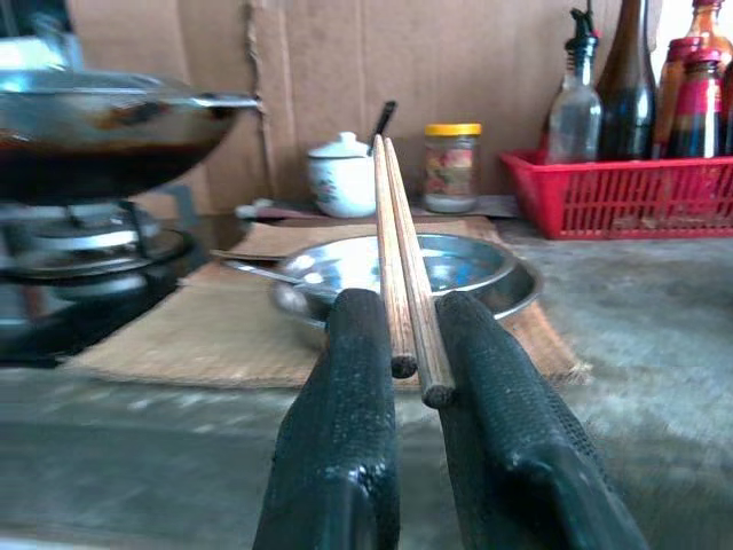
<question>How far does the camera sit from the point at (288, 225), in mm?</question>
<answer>602 millimeters</answer>
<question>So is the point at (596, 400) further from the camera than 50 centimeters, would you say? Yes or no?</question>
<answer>no</answer>
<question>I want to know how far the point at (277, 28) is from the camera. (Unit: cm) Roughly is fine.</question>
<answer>67 centimeters</answer>
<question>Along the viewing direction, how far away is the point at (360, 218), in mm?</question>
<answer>620 millimeters</answer>
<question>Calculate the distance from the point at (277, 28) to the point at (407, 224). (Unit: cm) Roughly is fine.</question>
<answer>62 centimeters</answer>
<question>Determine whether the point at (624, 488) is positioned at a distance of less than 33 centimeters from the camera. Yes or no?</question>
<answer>yes</answer>
